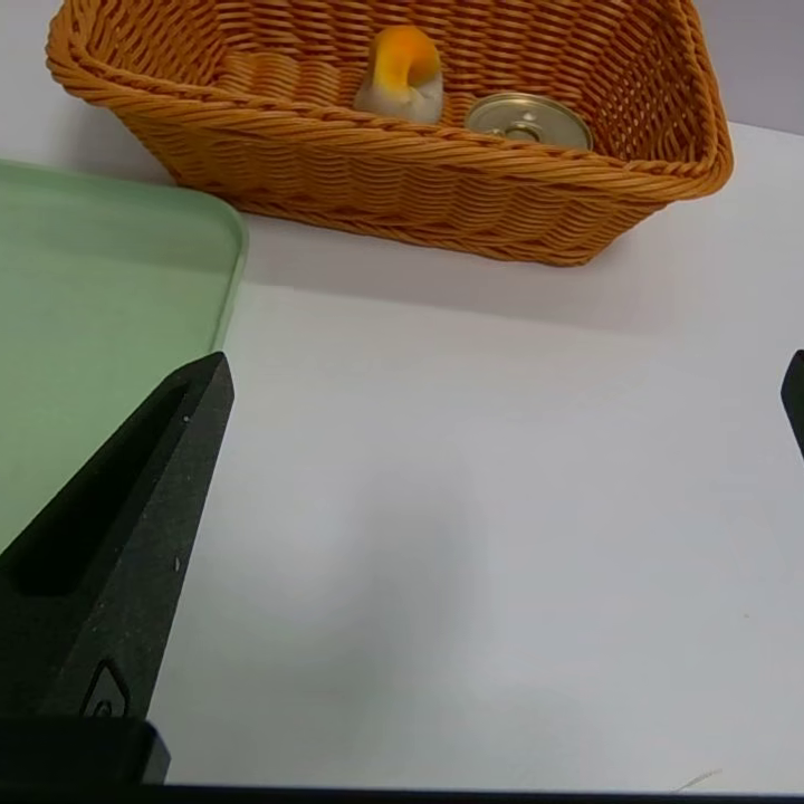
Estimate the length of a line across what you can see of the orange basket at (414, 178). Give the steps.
Actual size ~ 26.8 cm
Edge pixels: (132, 133), (729, 133)
Apparent size = 729 - 132 = 597 px
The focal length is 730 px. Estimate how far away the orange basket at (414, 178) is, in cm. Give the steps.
Depth = focal length * actual size / apparent size = 730 * 26.8 / 597 = 32.8 cm
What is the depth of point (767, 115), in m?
0.50
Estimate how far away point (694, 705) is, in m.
0.27
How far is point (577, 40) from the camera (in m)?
0.43
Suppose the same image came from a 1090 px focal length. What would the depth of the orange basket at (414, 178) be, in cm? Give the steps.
Depth = focal length * actual size / apparent size = 1090 * 26.8 / 597 = 48.9 cm
